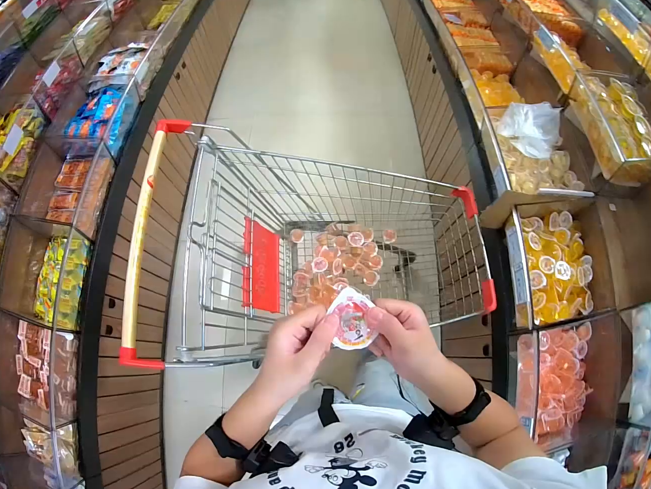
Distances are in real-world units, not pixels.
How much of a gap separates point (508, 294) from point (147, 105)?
1.484 meters

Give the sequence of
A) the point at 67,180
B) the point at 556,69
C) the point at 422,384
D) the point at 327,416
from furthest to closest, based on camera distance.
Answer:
the point at 67,180, the point at 556,69, the point at 327,416, the point at 422,384

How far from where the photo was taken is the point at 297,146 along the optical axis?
159.7 centimetres

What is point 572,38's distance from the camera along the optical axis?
665 millimetres

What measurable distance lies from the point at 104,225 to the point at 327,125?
49.51 inches

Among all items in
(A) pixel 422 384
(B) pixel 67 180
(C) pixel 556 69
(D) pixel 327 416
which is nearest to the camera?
(A) pixel 422 384

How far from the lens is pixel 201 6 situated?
4.310 ft

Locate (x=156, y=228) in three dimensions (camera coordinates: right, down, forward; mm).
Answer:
(-744, -59, 1216)

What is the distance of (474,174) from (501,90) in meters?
0.365

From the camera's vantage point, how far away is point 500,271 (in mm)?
797

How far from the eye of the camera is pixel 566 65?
0.596 m

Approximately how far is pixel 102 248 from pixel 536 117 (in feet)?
4.656

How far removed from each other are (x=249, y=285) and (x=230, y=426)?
17.82 inches

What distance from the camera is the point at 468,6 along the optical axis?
3.441ft

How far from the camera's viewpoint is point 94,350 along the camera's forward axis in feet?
2.389

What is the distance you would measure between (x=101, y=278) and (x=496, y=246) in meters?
1.232

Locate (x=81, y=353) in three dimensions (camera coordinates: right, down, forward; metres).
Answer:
(-0.740, 0.359, 0.684)

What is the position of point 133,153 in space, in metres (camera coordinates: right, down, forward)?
(-0.735, -0.337, 0.978)

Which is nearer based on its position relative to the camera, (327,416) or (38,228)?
(327,416)

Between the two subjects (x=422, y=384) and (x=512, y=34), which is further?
(x=512, y=34)

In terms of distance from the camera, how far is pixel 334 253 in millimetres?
979

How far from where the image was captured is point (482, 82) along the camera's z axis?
0.940 metres
